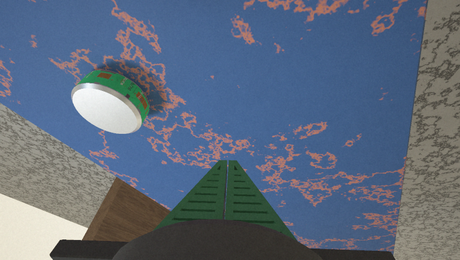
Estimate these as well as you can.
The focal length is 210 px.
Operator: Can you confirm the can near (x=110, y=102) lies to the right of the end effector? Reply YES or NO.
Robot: NO
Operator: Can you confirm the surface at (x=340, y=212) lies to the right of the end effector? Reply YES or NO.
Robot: YES
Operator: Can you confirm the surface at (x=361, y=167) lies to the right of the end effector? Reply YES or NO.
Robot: YES
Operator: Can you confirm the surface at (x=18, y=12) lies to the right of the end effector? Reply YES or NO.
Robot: NO
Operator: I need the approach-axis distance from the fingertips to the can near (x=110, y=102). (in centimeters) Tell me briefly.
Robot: Depth-wise, along the approach, the can near (x=110, y=102) lies in front of the fingers by 13.1cm.
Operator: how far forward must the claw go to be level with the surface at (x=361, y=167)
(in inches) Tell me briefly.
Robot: Depth-wise, along the approach, the surface at (x=361, y=167) lies in front of the fingers by 6.6in.
